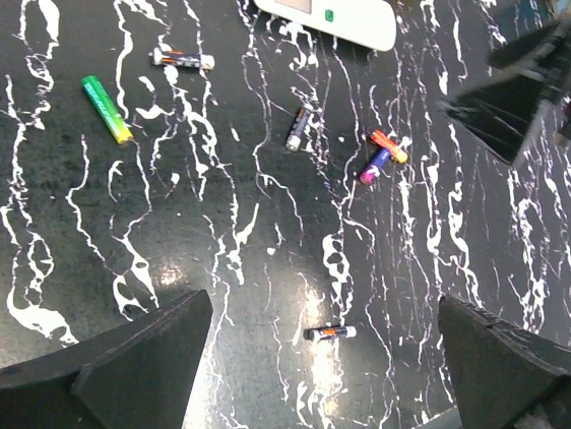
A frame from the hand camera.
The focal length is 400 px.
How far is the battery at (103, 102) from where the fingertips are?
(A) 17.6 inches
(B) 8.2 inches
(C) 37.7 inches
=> B
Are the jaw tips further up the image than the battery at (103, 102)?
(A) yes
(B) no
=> B
